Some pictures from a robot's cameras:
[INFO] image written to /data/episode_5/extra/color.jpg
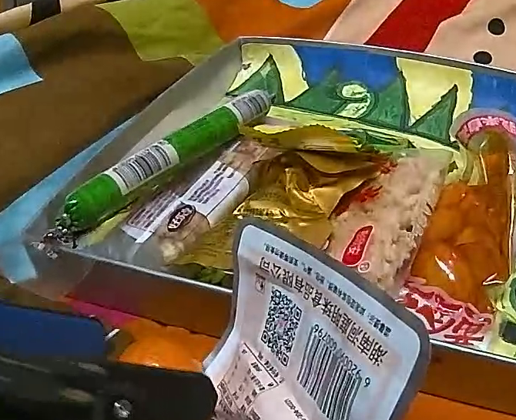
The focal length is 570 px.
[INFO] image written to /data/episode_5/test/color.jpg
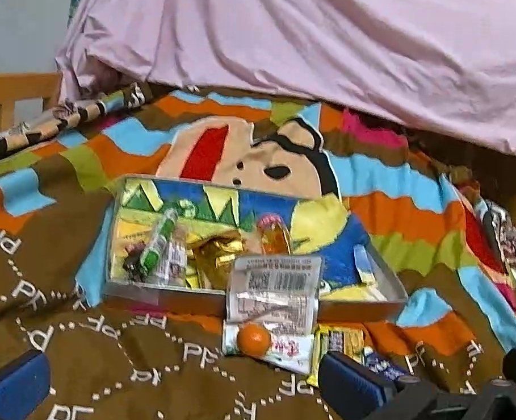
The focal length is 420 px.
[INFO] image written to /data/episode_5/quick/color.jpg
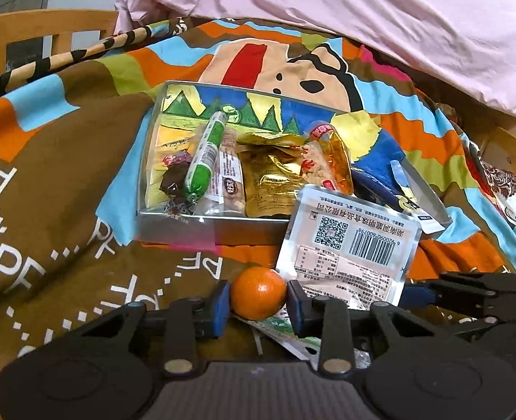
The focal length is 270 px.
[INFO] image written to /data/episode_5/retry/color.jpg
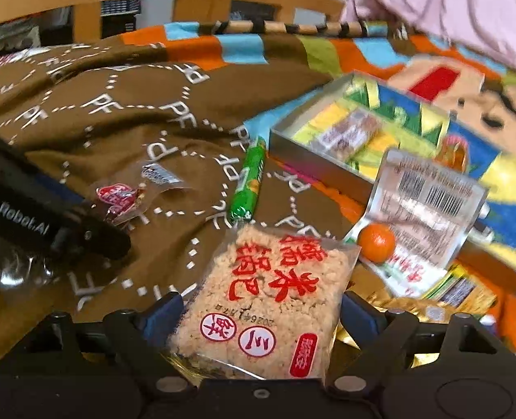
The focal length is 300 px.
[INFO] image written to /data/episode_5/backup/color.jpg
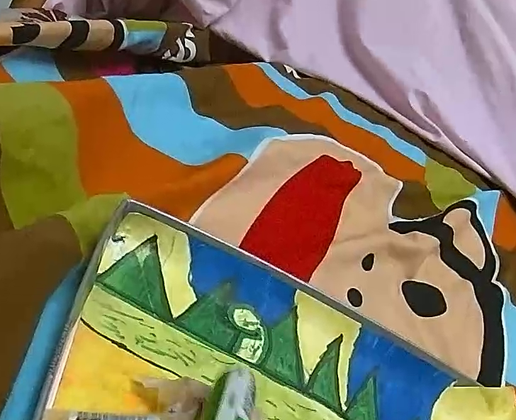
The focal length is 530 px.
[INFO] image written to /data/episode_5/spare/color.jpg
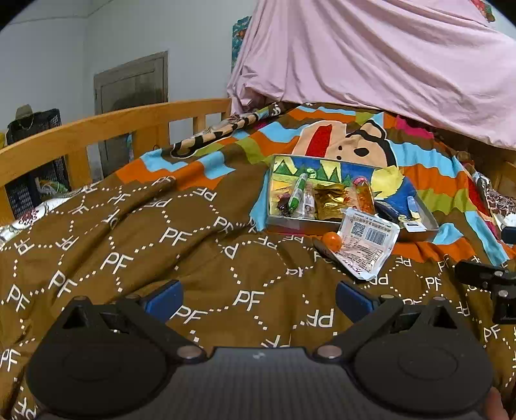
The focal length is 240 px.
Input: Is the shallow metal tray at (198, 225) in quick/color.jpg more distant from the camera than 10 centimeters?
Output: yes
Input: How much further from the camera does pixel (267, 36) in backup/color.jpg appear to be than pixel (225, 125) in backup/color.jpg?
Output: 24.4 centimeters
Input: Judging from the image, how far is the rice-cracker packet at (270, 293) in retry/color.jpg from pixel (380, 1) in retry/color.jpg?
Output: 81.9 centimeters
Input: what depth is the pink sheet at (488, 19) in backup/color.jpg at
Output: 63.8 centimeters
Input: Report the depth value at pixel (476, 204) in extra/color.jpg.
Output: 24.1 centimeters
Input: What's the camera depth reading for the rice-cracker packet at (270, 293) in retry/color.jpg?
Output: 13.0 centimeters
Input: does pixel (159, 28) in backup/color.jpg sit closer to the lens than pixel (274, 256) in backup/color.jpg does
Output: no
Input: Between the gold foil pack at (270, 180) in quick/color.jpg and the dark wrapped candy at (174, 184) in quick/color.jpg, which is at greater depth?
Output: the gold foil pack
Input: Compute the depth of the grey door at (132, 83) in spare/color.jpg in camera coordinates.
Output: 133.6 centimeters
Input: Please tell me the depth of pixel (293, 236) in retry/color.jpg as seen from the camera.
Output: 15.6 centimeters
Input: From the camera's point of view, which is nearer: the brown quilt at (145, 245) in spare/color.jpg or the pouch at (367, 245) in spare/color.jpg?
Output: the brown quilt
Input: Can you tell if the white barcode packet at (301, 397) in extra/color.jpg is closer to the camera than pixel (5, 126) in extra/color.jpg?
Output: yes
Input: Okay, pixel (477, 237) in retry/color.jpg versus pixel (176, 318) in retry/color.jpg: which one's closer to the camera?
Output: pixel (176, 318) in retry/color.jpg
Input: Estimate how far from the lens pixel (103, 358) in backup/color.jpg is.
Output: 21.8 centimeters
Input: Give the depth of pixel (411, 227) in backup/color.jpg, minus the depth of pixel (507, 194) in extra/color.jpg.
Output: 19.7 centimeters
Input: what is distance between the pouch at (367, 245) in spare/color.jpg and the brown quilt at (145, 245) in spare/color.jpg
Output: 31.0 centimeters
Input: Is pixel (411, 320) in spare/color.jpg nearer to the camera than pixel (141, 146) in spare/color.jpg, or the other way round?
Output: pixel (411, 320) in spare/color.jpg
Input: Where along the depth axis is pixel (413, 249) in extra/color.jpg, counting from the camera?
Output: 21.8 centimeters
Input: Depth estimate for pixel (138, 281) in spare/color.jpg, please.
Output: 22.4 centimeters
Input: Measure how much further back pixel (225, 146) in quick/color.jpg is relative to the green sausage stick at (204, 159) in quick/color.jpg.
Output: 6.3 centimeters
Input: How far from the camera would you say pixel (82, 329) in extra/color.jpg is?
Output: 19.0 centimeters
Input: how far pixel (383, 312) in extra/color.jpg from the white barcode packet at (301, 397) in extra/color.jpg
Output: 3.7 centimeters
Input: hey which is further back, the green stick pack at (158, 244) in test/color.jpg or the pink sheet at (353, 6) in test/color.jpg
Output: the pink sheet
